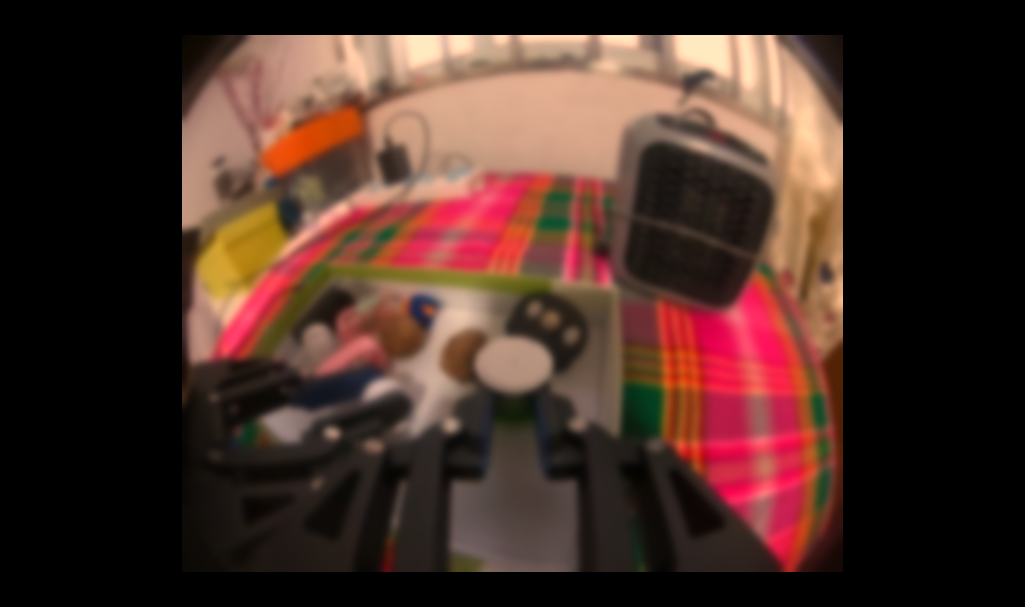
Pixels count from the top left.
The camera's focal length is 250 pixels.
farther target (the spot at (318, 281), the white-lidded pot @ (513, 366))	the spot at (318, 281)
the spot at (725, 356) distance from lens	5.1 in
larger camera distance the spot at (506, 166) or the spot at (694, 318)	the spot at (506, 166)
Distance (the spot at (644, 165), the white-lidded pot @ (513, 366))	5.1 in
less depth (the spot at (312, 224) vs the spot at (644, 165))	the spot at (644, 165)
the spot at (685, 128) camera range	3.4 in
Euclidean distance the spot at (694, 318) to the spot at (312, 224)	20.4 in
